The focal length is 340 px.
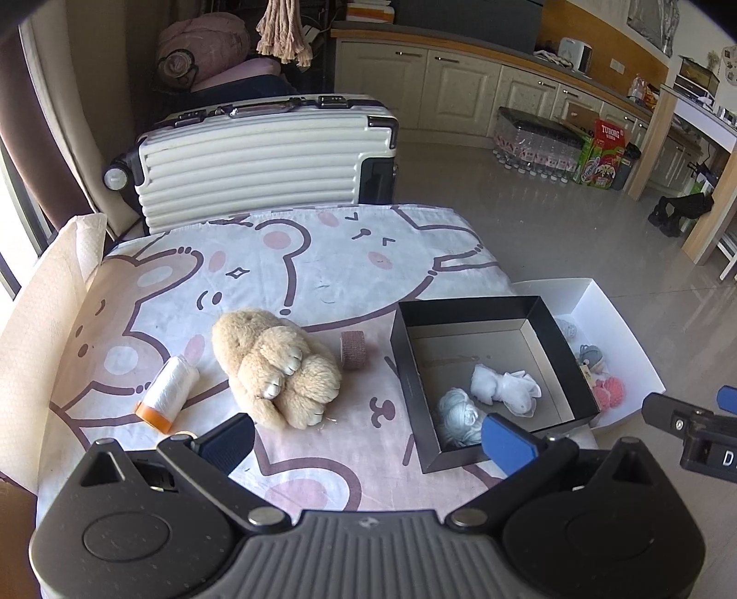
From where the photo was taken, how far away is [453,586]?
0.042m

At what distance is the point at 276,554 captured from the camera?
1.97 inches

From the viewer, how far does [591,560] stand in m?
0.039

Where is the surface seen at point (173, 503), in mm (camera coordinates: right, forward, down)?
(-45, 59, 42)

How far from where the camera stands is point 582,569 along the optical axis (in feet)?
0.124

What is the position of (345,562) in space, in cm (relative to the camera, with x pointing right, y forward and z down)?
(-0.5, 4.9, 4.3)

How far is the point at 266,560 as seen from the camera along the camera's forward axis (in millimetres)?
48

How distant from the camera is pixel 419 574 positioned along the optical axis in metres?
0.046

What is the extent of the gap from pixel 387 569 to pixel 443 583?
0.010m

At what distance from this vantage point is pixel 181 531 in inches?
1.99

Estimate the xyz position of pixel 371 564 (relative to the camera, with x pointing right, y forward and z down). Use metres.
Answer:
(-0.001, 0.049, 0.043)

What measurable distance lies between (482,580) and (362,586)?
0.066ft

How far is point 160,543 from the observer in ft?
0.149

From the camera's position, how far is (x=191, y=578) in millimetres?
40
